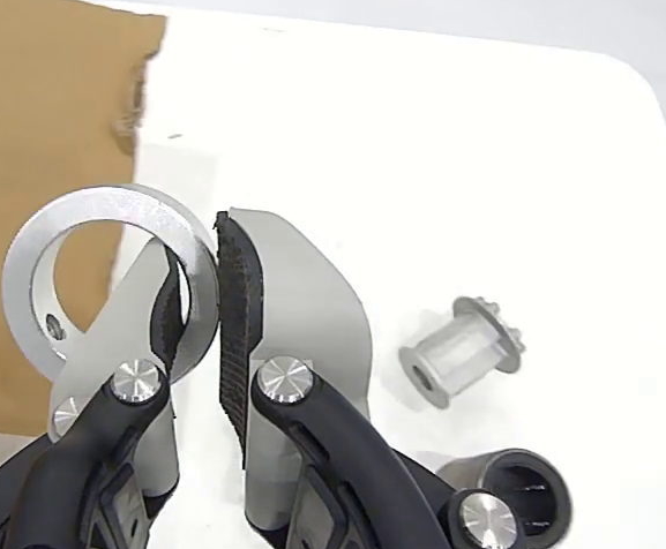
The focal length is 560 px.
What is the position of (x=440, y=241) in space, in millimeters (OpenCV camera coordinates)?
(77, -24, 434)

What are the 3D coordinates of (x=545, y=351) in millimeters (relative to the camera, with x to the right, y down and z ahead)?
(147, 55, 414)

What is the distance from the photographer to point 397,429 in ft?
1.227

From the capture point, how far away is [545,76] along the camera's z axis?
1.713 feet

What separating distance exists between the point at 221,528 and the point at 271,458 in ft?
0.919

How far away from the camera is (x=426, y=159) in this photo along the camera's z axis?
0.462m

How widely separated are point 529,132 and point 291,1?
44.84 inches

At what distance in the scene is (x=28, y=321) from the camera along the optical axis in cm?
12.2

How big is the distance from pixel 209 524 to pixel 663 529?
0.951 feet

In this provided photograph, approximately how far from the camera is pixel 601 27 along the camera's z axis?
62.74 inches

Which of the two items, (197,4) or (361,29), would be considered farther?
(197,4)

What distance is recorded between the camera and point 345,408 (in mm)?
82

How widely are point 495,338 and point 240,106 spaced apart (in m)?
0.270

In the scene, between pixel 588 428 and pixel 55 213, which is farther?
pixel 588 428

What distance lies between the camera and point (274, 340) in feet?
0.310

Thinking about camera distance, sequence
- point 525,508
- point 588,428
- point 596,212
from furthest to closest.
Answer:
1. point 596,212
2. point 588,428
3. point 525,508

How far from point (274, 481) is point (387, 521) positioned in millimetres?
25

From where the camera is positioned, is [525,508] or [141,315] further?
[525,508]

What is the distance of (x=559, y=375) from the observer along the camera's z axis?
16.09 inches

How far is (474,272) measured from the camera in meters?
0.429

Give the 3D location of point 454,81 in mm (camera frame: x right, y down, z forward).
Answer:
(106, -174, 501)

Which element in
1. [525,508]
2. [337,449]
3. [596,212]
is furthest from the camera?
[596,212]

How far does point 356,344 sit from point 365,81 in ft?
1.412
